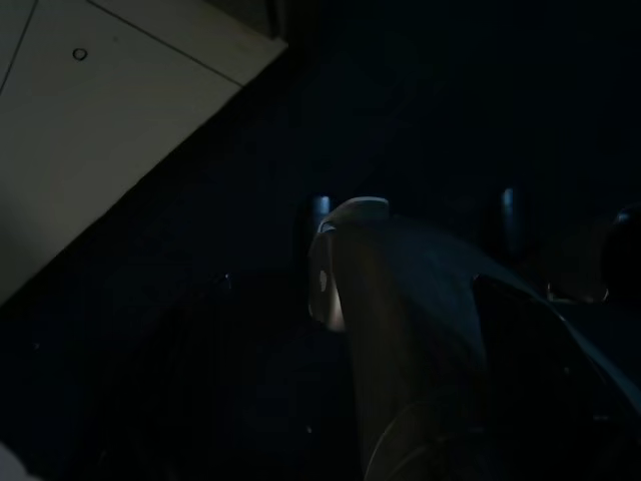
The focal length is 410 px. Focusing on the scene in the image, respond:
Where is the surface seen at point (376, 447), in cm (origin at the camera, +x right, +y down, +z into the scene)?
(1.4, 5.6, 10.8)

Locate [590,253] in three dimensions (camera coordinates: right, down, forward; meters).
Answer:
(0.260, 0.013, 0.396)

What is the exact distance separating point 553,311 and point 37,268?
2.320ft

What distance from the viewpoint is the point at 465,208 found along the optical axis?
0.62 m

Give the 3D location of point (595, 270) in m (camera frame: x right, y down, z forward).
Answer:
(0.260, 0.029, 0.389)

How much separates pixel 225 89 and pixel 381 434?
0.57 m

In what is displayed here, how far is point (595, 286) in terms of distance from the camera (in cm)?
39.7

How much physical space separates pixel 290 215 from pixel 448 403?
52.4cm

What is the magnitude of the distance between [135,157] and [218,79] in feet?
0.55

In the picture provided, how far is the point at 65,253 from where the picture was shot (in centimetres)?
60.4

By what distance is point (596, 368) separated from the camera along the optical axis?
7.2cm

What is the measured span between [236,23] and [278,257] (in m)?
0.34

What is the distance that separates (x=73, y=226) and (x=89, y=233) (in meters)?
0.03

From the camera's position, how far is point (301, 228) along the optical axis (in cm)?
61.3

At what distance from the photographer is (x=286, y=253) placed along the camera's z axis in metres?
0.62

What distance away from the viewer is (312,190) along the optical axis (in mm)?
610

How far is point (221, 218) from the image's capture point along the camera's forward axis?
60.6 centimetres

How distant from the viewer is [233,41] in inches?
23.03
